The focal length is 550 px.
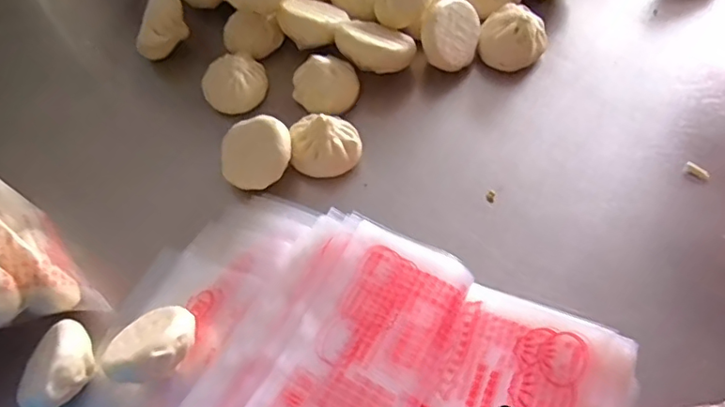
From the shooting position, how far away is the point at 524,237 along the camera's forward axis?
539 millimetres

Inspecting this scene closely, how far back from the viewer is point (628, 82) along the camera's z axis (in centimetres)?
61.9

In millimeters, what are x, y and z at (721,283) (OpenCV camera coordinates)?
(333, 74, 512)

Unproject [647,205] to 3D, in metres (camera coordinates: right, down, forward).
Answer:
(0.284, 0.002, 0.551)

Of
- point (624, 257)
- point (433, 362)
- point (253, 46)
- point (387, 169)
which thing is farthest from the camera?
point (253, 46)

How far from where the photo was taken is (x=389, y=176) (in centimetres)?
58.4

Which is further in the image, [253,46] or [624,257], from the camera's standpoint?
[253,46]

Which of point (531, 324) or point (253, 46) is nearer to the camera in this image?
point (531, 324)

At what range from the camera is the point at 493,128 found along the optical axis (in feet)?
1.985

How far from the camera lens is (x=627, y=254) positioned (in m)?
0.528

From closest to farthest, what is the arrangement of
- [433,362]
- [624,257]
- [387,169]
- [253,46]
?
[433,362] < [624,257] < [387,169] < [253,46]

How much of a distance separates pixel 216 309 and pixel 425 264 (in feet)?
0.636

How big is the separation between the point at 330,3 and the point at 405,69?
132mm

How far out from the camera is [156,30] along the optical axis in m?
0.640

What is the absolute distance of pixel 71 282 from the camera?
0.491 meters

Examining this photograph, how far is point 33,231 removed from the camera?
490 millimetres

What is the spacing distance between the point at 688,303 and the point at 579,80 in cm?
26.8

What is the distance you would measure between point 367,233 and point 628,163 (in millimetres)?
286

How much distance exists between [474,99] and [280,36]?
242 mm

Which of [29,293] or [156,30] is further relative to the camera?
[156,30]

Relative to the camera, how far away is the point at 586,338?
0.463 m

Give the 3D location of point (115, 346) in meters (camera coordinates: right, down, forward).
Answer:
(-0.207, 0.120, 0.462)

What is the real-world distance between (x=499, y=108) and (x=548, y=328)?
0.851 feet
